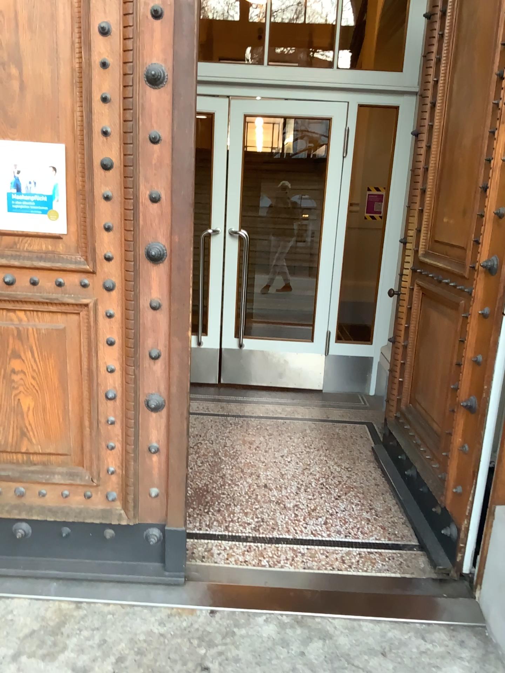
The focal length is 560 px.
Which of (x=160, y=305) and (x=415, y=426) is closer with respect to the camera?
(x=160, y=305)

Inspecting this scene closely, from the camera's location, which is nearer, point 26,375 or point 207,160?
point 26,375

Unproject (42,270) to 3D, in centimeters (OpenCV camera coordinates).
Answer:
(-75, -21, 201)

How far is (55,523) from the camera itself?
2266mm

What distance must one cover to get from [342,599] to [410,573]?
1.19 ft

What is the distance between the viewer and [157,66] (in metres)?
1.79

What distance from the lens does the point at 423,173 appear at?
2.92m

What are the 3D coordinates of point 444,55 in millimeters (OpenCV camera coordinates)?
(929, -1318, 2697)

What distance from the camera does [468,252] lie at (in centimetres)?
230

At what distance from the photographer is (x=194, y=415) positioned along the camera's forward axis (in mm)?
3885

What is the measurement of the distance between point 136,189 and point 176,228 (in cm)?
19

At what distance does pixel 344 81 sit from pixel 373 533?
302cm

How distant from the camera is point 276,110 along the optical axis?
4.04 m

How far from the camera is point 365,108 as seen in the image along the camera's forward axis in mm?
4102

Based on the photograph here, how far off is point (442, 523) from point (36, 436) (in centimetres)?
179

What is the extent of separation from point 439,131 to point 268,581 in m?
2.21

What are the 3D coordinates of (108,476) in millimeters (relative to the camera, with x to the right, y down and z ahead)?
(-563, 575, 2197)

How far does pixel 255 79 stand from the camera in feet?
13.0

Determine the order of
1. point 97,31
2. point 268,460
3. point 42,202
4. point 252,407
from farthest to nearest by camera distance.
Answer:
1. point 252,407
2. point 268,460
3. point 42,202
4. point 97,31

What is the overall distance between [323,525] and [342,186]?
2478mm

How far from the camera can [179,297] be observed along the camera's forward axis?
6.48 ft

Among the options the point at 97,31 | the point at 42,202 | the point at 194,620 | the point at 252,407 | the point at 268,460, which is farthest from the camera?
the point at 252,407

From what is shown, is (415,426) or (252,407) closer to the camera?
(415,426)
